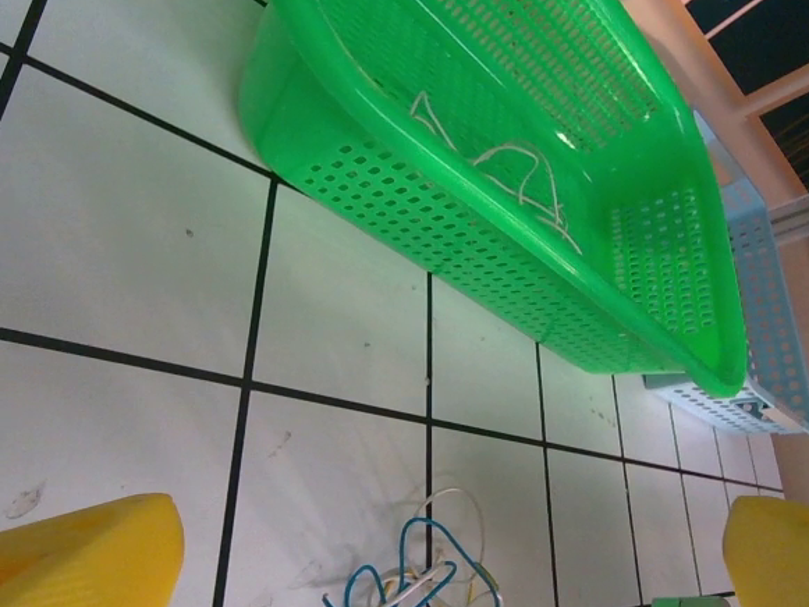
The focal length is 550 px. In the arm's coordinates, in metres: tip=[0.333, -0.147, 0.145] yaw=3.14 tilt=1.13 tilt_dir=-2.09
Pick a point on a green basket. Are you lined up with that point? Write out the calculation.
Green basket: pixel (499, 130)
Going straight down, the gripper lands at: (151, 550)
Offset right in the image: about 0.176 m
Offset up in the image: about 0.294 m
Image right, in the arm's axes = (cos(yaw), sin(yaw)) = (cos(3.14), sin(3.14)) = (-1.000, 0.002)
Image up, in the arm's axes = (-sin(yaw), cos(yaw)) = (-0.002, -1.000)
Move = offset right * image right + offset up * image up = 0.176 * (-1.000, 0.002) + 0.294 * (-0.002, -1.000) = (-0.177, -0.294) m
Goal = tip + move = (0.333, -0.147) + (-0.177, -0.294) = (0.156, -0.441) m
Distance to move = sqrt((-0.177)^2 + (-0.294)^2) = 0.343 m
Lined up (within 0.02 m)? 0.343 >= 0.02, so no
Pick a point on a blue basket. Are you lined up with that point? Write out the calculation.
Blue basket: pixel (774, 401)
Going straight down, the gripper lands at: (151, 550)
Offset right in the image: about 0.422 m
Offset up in the image: about 0.123 m
Image right, in the arm's axes = (cos(yaw), sin(yaw)) = (cos(3.14), sin(3.14)) = (-1.000, 0.002)
Image up, in the arm's axes = (-sin(yaw), cos(yaw)) = (-0.002, -1.000)
Move = offset right * image right + offset up * image up = 0.422 * (-1.000, 0.002) + 0.123 * (-0.002, -1.000) = (-0.422, -0.122) m
Goal = tip + move = (0.333, -0.147) + (-0.422, -0.122) = (-0.089, -0.269) m
Distance to move = sqrt((-0.422)^2 + (-0.122)^2) = 0.439 m
Lined up (within 0.02 m)? 0.439 >= 0.02, so no
